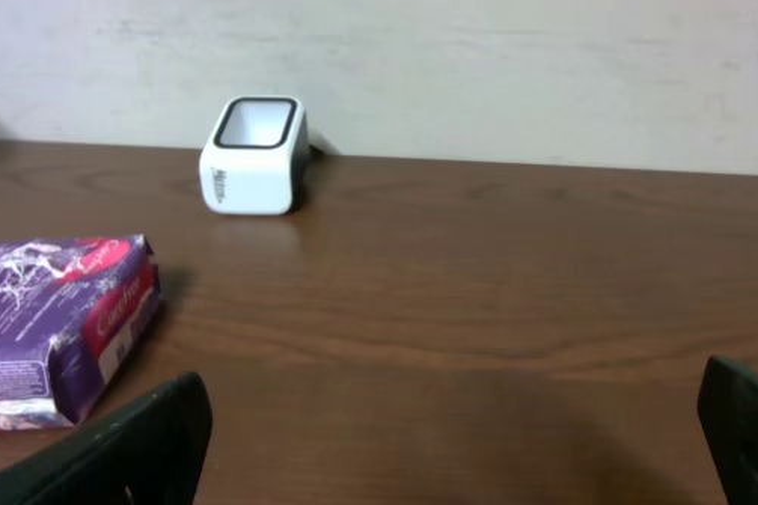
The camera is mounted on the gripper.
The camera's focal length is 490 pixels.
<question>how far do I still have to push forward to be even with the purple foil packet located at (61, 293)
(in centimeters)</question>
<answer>That'd be 17.4 centimeters.</answer>
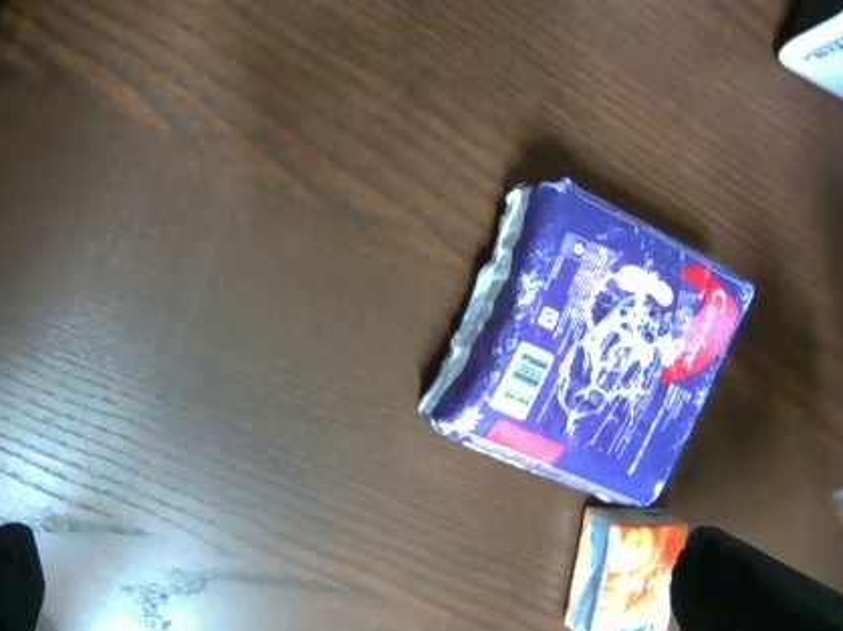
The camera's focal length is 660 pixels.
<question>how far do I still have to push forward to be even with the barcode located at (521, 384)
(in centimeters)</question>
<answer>That'd be 18.5 centimeters.</answer>
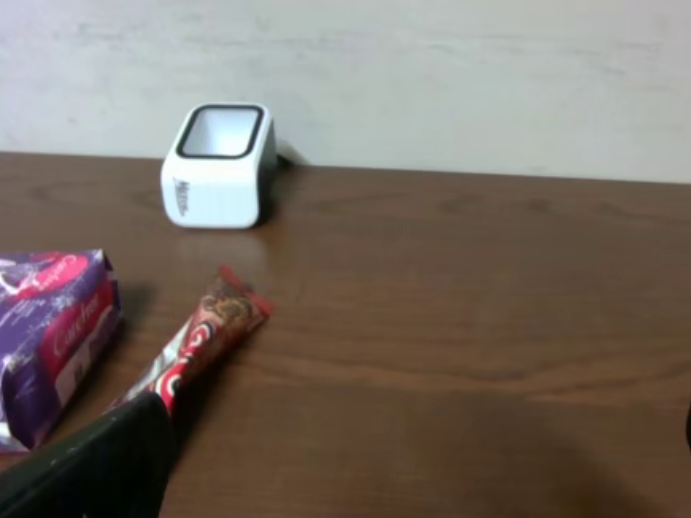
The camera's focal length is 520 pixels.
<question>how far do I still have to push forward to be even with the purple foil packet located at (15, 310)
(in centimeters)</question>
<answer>That'd be 17.4 centimeters.</answer>
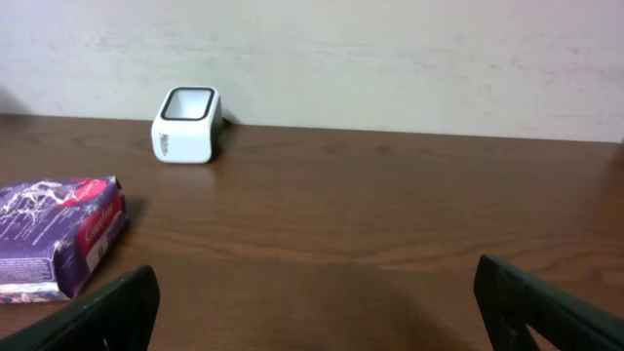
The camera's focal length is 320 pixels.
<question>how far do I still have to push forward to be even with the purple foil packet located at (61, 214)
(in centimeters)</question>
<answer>That'd be 17.4 centimeters.</answer>
